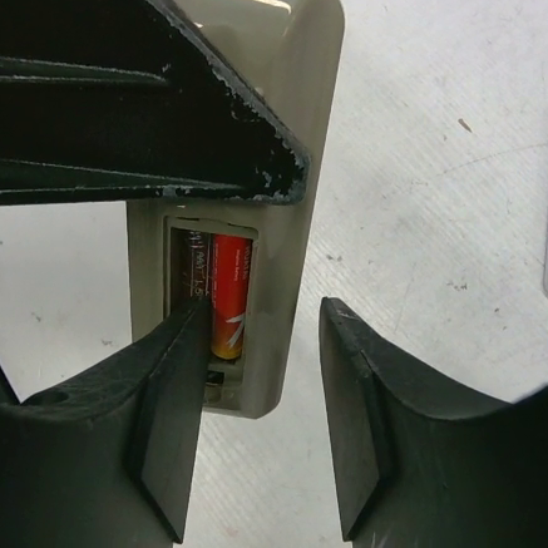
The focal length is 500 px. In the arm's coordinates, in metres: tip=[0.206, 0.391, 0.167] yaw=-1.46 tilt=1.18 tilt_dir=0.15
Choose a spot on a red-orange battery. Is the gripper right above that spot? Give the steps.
Red-orange battery: at (232, 250)
Spot straight below the gripper: (263, 307)
Offset right in the image ~ -0.005 m
Offset up in the image ~ 0.010 m
Image right, in the arm's axes = (cos(yaw), sin(yaw)) = (cos(-1.46), sin(-1.46)) = (0.111, -0.994)
Image up, in the arm's axes = (-sin(yaw), cos(yaw)) = (0.994, 0.111)
Move = offset right * image right + offset up * image up = -0.005 * (0.111, -0.994) + 0.010 * (0.994, 0.111) = (0.009, 0.006) m
Goal = tip + move = (0.206, 0.391) + (0.009, 0.006) = (0.215, 0.397) m
Distance to move = sqrt(0.009**2 + 0.006**2) = 0.011 m
Lined up (within 0.02 m)? 0.011 < 0.02, so yes
